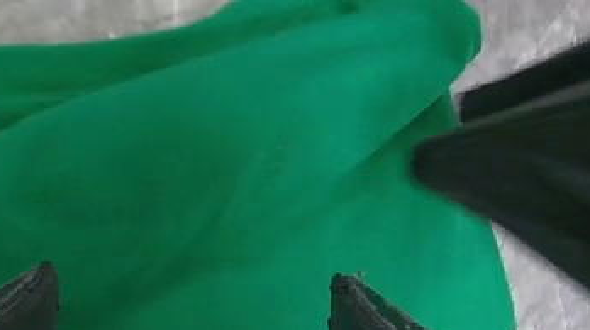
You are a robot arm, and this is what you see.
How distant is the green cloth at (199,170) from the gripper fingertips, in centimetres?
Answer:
8.9
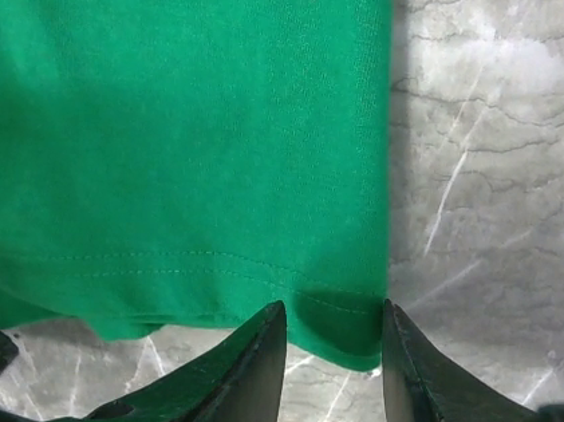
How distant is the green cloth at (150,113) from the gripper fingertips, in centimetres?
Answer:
7.9
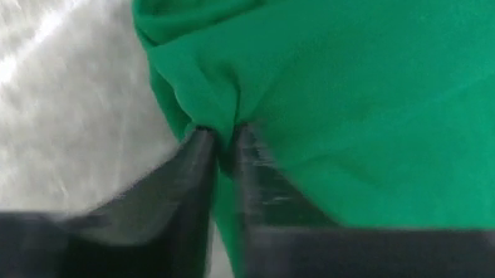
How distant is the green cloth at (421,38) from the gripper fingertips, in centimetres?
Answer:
9.3
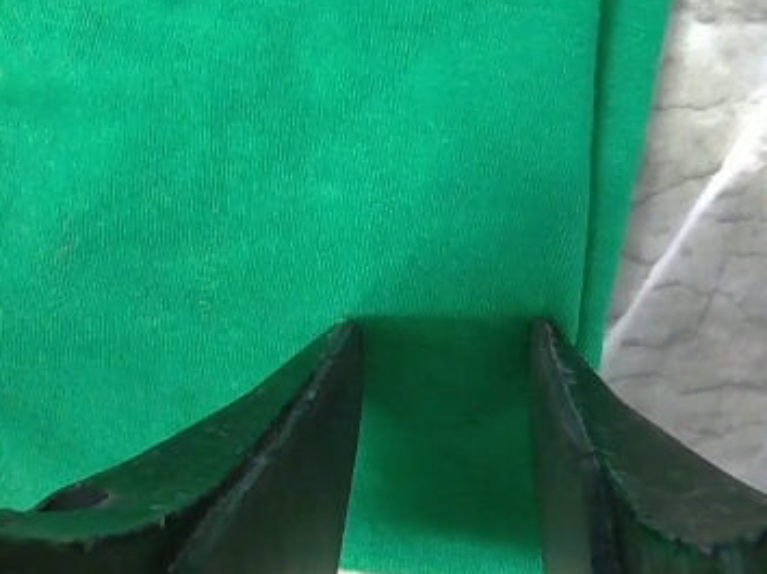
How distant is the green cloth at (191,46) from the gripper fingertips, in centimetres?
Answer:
6.6
